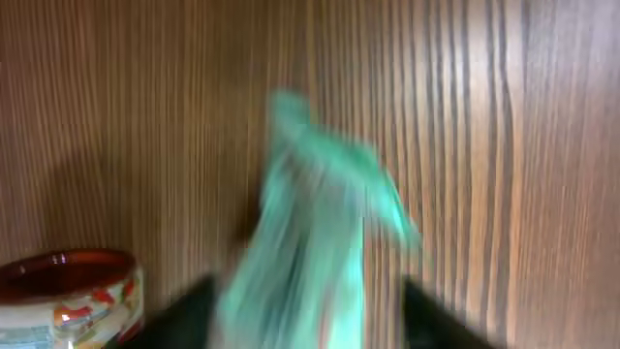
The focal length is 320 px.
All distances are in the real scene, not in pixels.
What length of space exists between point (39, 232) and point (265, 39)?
0.562 feet

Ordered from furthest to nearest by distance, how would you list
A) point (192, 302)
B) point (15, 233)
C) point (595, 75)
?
point (595, 75)
point (15, 233)
point (192, 302)

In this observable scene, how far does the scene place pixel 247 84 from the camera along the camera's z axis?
18.5 centimetres

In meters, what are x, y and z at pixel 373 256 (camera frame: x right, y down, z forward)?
(0.043, 0.054, 0.204)

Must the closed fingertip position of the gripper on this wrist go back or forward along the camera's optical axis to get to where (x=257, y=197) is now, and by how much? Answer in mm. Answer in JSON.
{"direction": "forward", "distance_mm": 96}

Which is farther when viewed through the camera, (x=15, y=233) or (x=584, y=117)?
(x=584, y=117)

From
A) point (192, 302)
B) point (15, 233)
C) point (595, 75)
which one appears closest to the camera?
point (192, 302)

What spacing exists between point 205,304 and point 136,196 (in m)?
0.128

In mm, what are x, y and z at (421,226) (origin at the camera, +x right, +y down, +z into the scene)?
(76, 35, 207)

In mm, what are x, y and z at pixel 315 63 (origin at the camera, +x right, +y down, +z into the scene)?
(5, -66, 189)

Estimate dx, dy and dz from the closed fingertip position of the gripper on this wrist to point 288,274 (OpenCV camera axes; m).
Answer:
(-0.012, 0.029, 0.102)

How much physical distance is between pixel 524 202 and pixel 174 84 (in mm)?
239

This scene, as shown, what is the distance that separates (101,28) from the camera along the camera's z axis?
174 mm

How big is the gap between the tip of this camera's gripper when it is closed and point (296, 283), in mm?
109

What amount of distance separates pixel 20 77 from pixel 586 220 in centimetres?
37.2

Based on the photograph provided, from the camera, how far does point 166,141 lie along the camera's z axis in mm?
182

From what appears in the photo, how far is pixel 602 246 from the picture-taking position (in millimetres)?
227

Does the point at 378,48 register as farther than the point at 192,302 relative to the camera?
Yes

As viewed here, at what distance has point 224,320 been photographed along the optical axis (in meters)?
0.194

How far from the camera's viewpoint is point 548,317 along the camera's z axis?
0.225m

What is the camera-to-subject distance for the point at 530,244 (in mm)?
219

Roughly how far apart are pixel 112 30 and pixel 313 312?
20.5 cm

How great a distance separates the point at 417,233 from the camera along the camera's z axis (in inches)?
8.13

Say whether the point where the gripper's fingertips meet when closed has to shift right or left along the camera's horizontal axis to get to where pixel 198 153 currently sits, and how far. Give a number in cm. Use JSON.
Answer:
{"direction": "left", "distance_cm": 6.4}

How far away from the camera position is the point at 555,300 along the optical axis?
0.225 meters

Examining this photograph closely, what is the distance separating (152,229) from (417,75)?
0.187m
